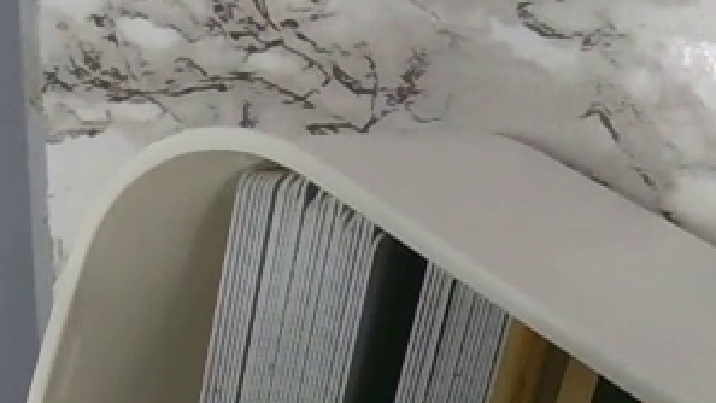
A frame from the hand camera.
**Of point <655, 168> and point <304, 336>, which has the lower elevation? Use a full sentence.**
Of point <655, 168> and point <304, 336>, point <655, 168> is lower.

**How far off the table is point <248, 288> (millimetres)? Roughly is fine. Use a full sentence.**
Measured up from the table, point <248, 288> is at 59 millimeters.

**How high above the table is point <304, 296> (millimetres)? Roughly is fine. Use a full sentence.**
Point <304, 296> is 58 millimeters above the table.

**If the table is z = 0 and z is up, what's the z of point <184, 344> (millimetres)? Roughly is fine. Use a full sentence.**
Relative to the table, the height of point <184, 344> is 56 millimeters.

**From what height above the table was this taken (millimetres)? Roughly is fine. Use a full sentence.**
The camera is 189 millimeters above the table.

